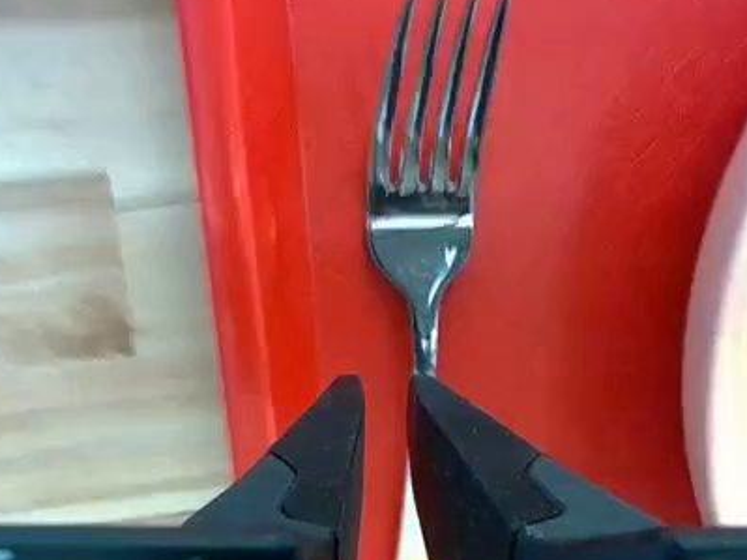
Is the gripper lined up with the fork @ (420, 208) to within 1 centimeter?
No

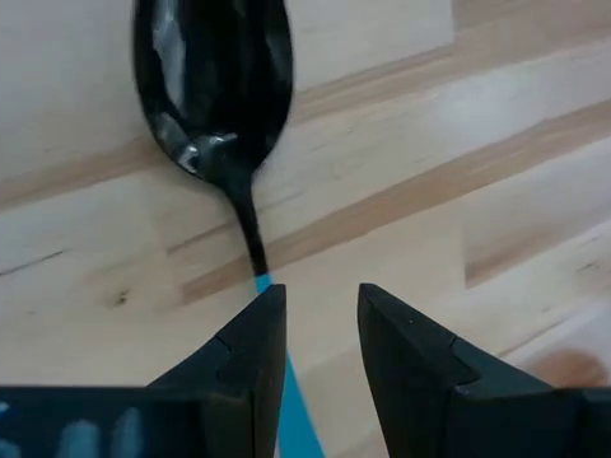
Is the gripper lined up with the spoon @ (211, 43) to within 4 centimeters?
No

